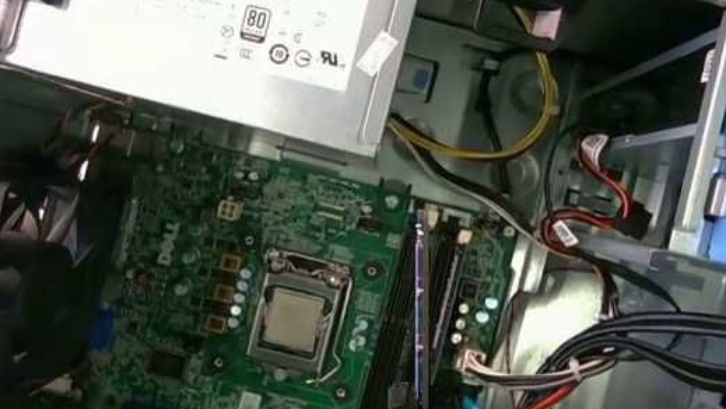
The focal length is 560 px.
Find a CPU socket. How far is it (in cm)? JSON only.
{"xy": [304, 296], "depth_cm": 32.4}
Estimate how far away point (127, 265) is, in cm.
32.8
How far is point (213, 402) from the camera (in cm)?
32.9
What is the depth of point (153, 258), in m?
0.329
